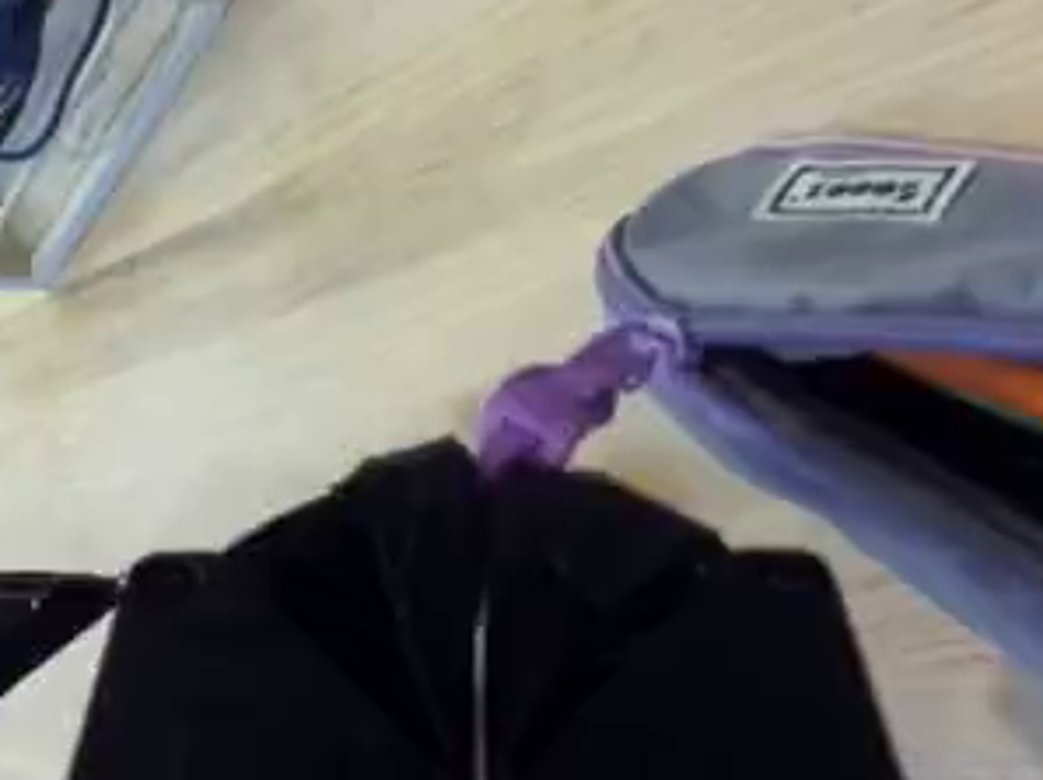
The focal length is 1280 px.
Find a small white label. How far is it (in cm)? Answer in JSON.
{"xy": [827, 190], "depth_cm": 25.3}
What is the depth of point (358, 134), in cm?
43.4
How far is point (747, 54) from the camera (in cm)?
33.1
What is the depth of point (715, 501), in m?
0.339
